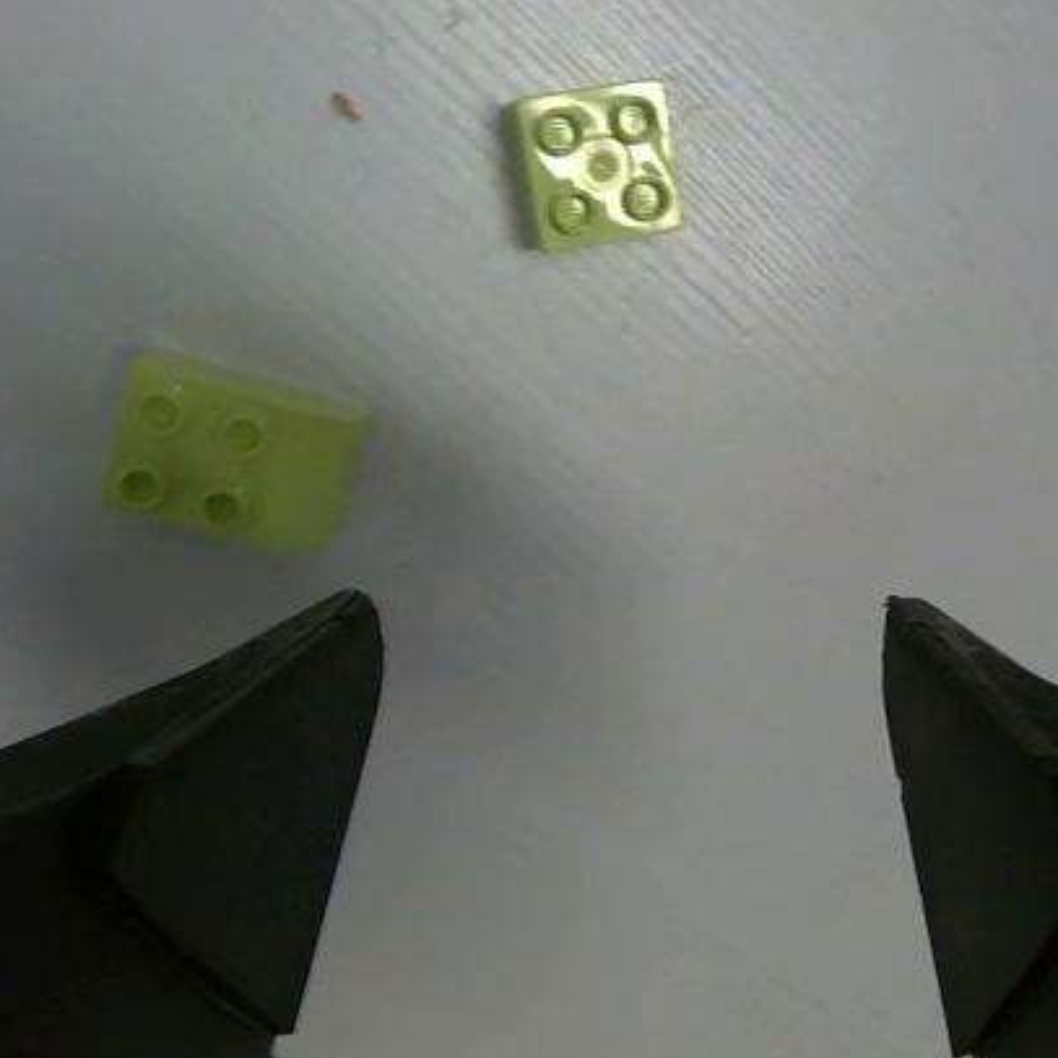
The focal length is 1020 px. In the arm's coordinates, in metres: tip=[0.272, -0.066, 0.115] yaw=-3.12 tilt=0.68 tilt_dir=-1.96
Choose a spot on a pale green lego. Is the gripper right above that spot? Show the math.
Pale green lego: pixel (224, 453)
Going straight down, the gripper lands at: (510, 463)
Offset right in the image ≈ -0.062 m
Offset up in the image ≈ 0.011 m
Image right, in the arm's axes = (cos(yaw), sin(yaw)) = (cos(-3.12), sin(-3.12)) = (-1.000, -0.022)
Image up, in the arm's axes = (-sin(yaw), cos(yaw)) = (0.022, -1.000)
Move = offset right · image right + offset up · image up = -0.062 · (-1.000, -0.022) + 0.011 · (0.022, -1.000) = (0.062, -0.010) m
Goal = tip + move = (0.272, -0.066) + (0.062, -0.010) = (0.334, -0.076) m
Distance to move = √(0.062² + (-0.010)²) = 0.063 m
Lined up (within 0.02 m)? 0.063 ≥ 0.02, so no
